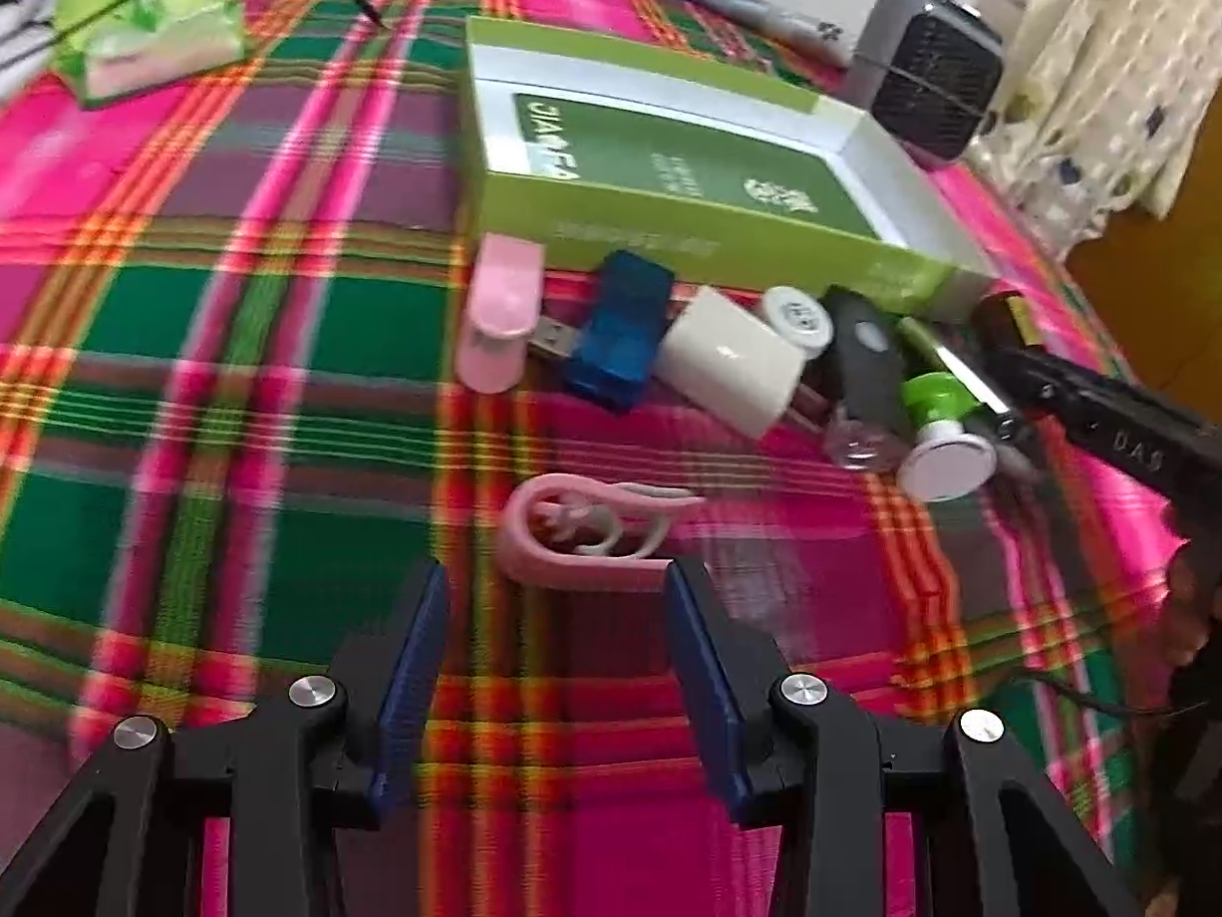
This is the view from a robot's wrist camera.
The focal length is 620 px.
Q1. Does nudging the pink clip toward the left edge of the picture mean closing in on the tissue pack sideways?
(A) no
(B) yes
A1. (B)

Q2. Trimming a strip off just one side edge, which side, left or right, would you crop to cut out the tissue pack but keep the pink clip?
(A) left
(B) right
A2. (A)

